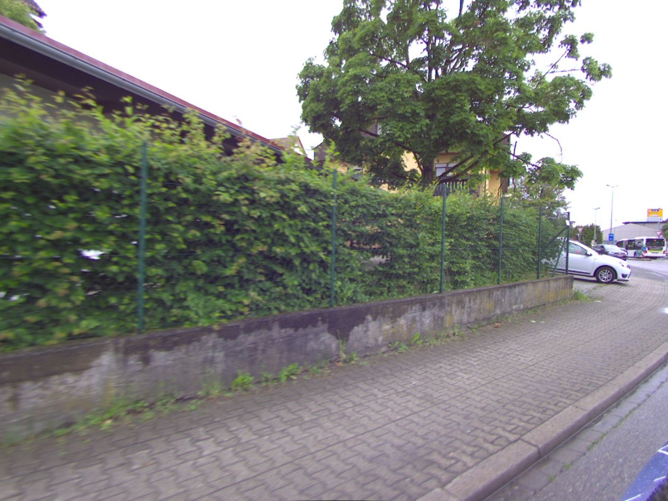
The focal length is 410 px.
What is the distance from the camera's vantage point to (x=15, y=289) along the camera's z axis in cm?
321

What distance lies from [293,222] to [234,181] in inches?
32.3

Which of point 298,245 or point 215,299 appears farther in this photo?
point 298,245

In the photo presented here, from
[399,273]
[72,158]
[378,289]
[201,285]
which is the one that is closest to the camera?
[72,158]

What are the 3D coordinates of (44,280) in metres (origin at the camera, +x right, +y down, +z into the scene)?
(-2.29, 0.23, 3.32)

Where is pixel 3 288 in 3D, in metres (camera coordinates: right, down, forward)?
(-2.47, 0.27, 3.13)

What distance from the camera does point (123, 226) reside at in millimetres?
3633

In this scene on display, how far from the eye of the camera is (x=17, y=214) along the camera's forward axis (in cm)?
318

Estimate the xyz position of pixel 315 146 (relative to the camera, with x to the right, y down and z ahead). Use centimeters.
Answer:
(-23, -120, 498)

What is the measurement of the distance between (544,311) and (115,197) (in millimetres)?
8034

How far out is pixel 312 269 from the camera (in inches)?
199

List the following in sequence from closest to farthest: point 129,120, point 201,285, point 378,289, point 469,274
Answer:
point 129,120 → point 201,285 → point 378,289 → point 469,274

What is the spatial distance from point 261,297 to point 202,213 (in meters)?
1.08

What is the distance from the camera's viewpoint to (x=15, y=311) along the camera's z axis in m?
3.21

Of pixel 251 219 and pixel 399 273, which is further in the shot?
pixel 399 273

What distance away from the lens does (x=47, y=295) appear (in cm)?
328

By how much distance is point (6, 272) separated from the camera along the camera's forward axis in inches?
125

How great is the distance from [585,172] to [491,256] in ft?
20.5

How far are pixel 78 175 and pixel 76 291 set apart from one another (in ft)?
2.98

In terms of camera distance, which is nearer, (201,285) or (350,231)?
(201,285)

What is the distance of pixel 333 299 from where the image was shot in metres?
5.08

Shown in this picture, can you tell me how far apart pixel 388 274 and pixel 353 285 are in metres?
1.22

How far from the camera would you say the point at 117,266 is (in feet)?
11.8
